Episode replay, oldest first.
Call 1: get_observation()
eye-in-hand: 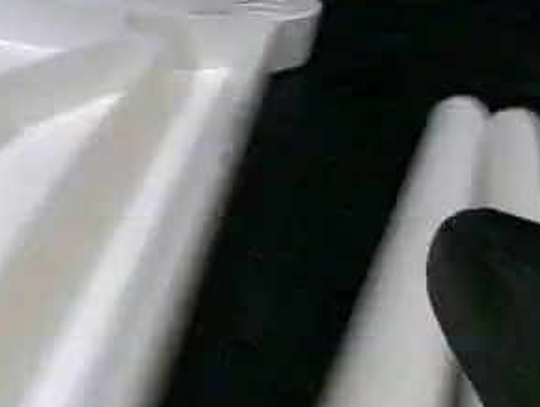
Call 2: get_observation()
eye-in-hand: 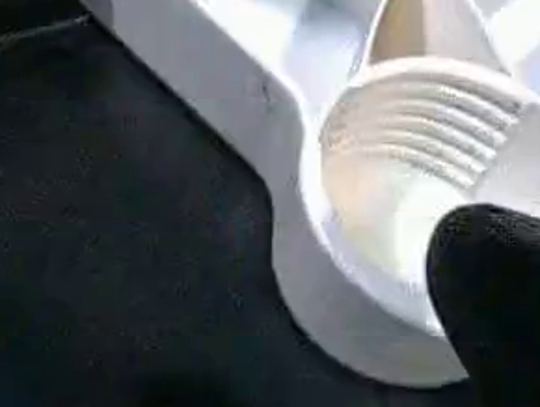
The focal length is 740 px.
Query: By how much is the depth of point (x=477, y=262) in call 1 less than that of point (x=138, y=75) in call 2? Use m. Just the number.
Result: 0.098
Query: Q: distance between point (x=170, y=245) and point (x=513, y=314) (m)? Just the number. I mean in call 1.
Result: 0.198
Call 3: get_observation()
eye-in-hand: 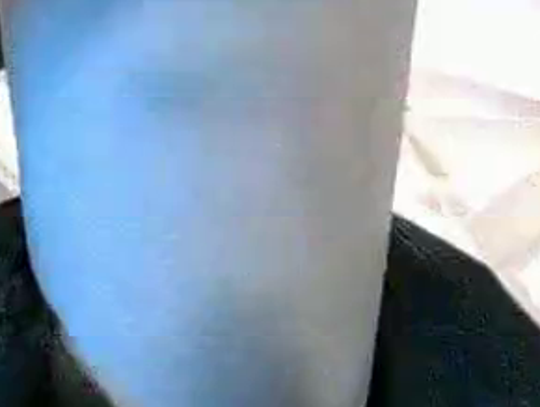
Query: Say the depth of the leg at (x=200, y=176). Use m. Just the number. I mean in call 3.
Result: 0.068
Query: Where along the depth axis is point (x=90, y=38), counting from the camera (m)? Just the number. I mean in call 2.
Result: 0.194
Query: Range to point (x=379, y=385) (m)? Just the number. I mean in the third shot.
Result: 0.089
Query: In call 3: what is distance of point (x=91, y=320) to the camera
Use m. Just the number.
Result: 0.075
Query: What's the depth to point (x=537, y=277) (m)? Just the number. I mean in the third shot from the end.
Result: 0.085
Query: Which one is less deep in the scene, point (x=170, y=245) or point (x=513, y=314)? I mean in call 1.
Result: point (x=513, y=314)
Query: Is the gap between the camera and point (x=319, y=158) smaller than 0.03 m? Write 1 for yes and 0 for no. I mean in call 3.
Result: 0
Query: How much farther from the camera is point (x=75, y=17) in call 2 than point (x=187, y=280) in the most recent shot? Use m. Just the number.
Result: 0.124
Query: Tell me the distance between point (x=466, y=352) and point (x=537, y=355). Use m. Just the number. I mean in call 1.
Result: 0.013
